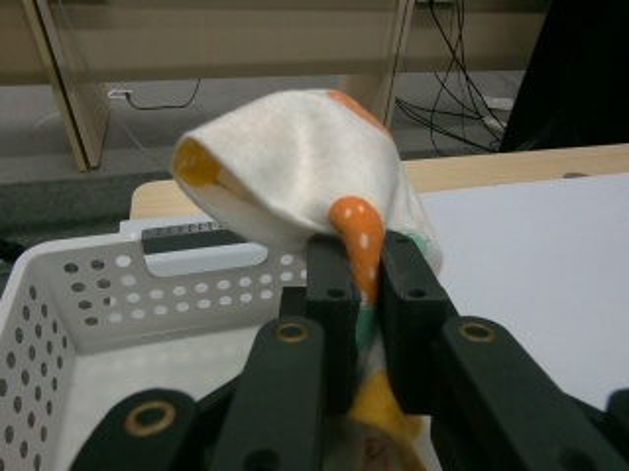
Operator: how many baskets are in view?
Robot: There is one basket.
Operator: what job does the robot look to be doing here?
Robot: moving a cloth with the gripper
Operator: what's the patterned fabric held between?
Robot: the black gripper jaws
Operator: Under 0.21 m from the camera, the cloth @ <299, 181>? Reply YES or NO.
Robot: YES
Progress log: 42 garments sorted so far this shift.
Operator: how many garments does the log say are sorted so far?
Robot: The log says 42 garments are sorted so far.
Operator: From the camera's point of view, which is nearer: the table @ <594, 265> or the basket @ <54, 324>?
Robot: basket
